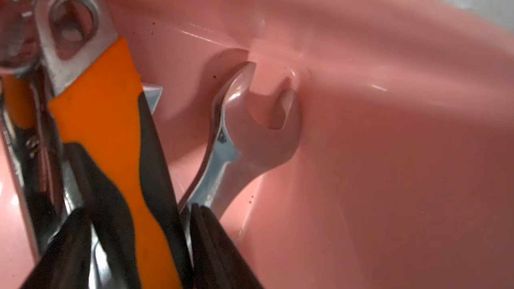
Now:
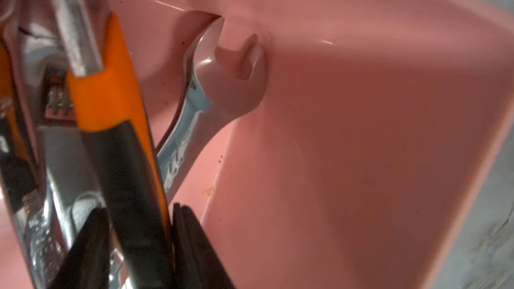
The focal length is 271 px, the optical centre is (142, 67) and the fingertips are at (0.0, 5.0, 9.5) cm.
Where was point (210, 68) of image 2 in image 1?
[239, 115]
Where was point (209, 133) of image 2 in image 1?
[237, 187]
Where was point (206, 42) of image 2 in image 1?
[237, 86]
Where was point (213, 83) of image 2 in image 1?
[241, 132]
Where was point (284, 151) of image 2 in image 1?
[323, 212]
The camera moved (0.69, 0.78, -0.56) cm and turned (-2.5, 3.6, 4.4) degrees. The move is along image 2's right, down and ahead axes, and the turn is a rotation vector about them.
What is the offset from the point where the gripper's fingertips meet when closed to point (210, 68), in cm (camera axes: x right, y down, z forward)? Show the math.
Match in image 1: (239, 115)
Lens distortion: small, but non-square pixels can throw off triangulation
Depth: about 12.2 cm
Right of the camera = (x - centre x) * depth / focal length = (210 - 142) * 12.2 / 271 = 3.1 cm
Down from the camera = (y - centre y) * depth / focal length = (68 - 67) * 12.2 / 271 = 0.0 cm
From the fingertips = (right, down, depth) - fingertips = (3.1, 0.0, 12.2) - (0.0, 5.0, 9.5) = (3.1, -5.0, 2.7) cm
Between the fingers? no
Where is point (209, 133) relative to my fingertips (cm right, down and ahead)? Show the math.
Match in image 1: (237, 187)
Lens distortion: small, but non-square pixels can throw off triangulation
Depth: about 12.2 cm
Right of the camera: about 3.0 cm
Down from the camera: about 2.8 cm
From the fingertips = (right, down, depth) - fingertips = (3.0, 2.8, 12.2) - (0.0, 5.0, 9.5) = (3.0, -2.2, 2.7) cm
Between the fingers? no
